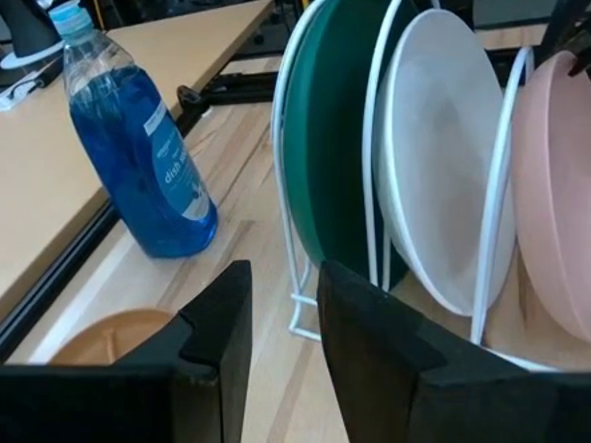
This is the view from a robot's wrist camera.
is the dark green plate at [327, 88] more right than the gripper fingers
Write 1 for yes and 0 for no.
1
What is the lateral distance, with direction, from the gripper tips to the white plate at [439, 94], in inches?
Just about 5.5 inches right.
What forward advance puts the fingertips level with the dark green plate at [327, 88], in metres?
Around 0.183 metres forward.
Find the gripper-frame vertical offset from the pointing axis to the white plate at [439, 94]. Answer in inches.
Move 1.0 inches up.
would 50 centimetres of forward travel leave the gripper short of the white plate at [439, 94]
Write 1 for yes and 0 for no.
0
